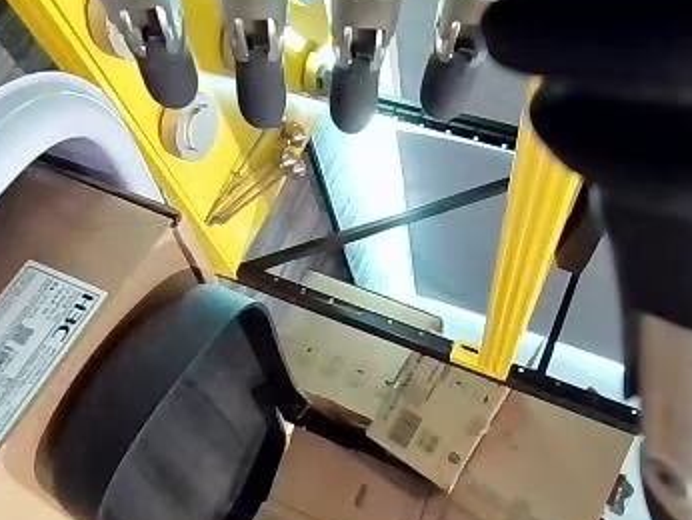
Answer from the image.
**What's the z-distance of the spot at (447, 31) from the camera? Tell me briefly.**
The depth of the spot at (447, 31) is 162mm.

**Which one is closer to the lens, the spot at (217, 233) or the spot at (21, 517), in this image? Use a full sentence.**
Between the spot at (217, 233) and the spot at (21, 517), the one more in the foreground is the spot at (21, 517).

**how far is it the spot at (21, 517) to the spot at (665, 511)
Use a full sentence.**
A string stretched from the spot at (21, 517) to the spot at (665, 511) would measure 287mm.

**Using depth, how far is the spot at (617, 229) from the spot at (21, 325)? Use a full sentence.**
The estimated distance from the spot at (21, 325) to the spot at (617, 229) is 283mm.

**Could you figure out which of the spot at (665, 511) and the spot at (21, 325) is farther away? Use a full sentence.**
Of the spot at (665, 511) and the spot at (21, 325), the one with the larger depth is the spot at (21, 325).

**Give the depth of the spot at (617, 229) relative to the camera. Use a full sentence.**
The camera sees the spot at (617, 229) at a depth of 64mm.

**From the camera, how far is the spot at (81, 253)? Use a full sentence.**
Seen from the camera, the spot at (81, 253) lies at a depth of 299mm.

